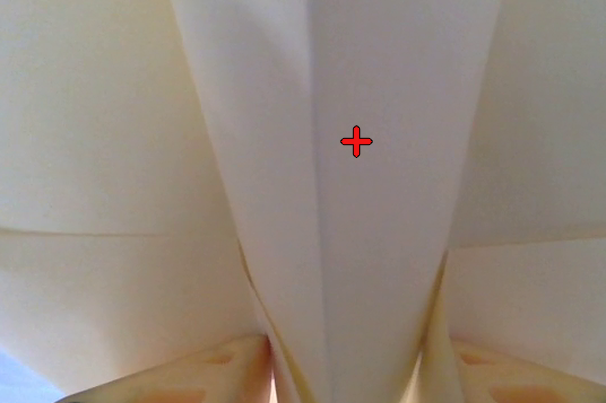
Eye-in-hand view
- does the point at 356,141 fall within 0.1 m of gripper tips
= yes
